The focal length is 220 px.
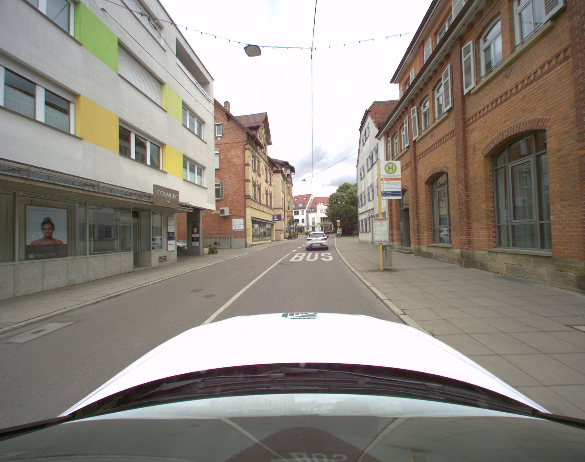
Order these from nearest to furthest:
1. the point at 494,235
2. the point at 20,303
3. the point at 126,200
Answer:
the point at 20,303
the point at 494,235
the point at 126,200

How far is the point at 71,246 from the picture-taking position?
7131 mm

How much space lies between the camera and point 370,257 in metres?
11.2

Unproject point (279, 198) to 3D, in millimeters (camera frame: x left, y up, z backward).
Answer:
(3058, 5402, -38311)

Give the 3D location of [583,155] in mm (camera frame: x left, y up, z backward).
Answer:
(-5617, 1433, -4283)

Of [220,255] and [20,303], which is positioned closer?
[20,303]

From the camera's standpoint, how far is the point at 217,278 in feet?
24.6

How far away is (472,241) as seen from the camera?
742cm

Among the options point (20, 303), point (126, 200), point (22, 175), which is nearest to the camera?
point (20, 303)

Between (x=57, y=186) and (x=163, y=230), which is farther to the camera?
(x=163, y=230)

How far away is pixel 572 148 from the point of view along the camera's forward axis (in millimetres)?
4546

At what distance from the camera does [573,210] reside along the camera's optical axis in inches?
179

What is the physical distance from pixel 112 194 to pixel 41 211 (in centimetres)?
170

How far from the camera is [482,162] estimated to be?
6.90m

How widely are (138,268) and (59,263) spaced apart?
293cm

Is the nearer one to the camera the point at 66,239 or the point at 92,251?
the point at 66,239

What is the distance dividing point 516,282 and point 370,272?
3579 mm

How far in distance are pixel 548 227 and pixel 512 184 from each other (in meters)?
1.95

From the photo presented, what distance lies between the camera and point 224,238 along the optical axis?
74.0 feet

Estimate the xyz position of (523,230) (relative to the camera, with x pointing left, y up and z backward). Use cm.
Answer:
(-645, -3, -623)

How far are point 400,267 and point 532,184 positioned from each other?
4.17 meters

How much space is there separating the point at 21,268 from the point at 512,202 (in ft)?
43.2

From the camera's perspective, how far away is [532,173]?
5.61 metres
